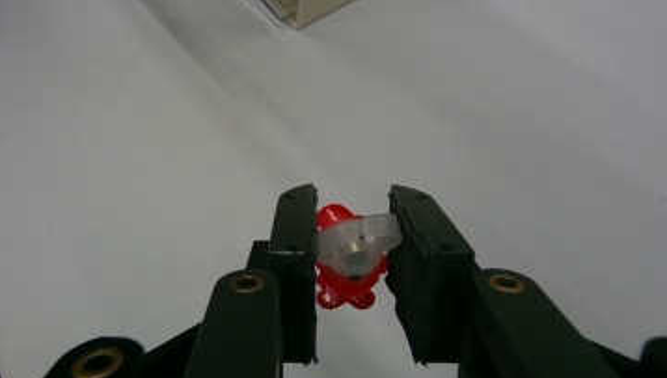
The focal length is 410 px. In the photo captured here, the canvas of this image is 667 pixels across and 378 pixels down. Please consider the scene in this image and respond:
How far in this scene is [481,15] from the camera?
10.15 inches

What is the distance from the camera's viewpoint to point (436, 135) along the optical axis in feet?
0.682

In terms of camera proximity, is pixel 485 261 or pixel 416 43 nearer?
pixel 485 261

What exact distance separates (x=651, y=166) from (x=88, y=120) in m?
0.289

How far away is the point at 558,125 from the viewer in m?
0.209

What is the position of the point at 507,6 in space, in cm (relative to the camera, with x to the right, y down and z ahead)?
(11.1, -11.7, 26.2)

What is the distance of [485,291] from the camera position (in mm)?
68

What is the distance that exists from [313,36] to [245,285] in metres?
0.214

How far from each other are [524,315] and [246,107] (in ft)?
0.621

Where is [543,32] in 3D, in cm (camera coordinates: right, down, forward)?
(12.5, -9.4, 24.7)

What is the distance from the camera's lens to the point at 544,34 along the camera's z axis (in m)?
0.247

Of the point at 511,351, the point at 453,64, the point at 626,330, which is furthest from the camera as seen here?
the point at 453,64

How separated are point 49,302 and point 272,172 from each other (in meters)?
0.112

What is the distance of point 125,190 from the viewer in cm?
19.5

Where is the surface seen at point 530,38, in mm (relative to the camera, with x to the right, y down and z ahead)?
(117, -90, 245)

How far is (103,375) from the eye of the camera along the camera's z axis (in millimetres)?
53

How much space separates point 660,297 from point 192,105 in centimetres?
23.3

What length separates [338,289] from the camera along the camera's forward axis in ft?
0.278

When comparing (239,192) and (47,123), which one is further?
(47,123)

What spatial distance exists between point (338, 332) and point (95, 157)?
154 mm

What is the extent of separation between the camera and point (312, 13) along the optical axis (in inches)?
10.00

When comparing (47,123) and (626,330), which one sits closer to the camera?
(626,330)

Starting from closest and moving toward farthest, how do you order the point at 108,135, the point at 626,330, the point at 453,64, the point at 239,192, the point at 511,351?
the point at 511,351 < the point at 626,330 < the point at 239,192 < the point at 108,135 < the point at 453,64
